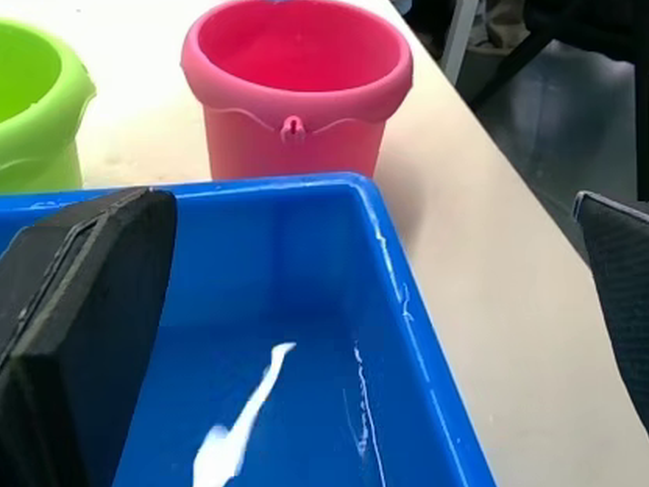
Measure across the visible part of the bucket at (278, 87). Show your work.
Actual size ~ 10.0 cm
Edges: (193, 89), (411, 84)
Apparent size = sqrt((411 - 193)**2 + (89 - 84)**2) = 218 px
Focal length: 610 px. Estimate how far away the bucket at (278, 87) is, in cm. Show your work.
Depth = focal length * actual size / apparent size = 610 * 10.0 / 218 = 28.0 cm
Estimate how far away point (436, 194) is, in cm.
37.3
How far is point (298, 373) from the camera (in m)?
0.23
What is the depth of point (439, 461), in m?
0.16
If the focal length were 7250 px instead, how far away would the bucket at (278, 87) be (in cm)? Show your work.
Depth = focal length * actual size / apparent size = 7250 * 10.0 / 218 = 332.6 cm
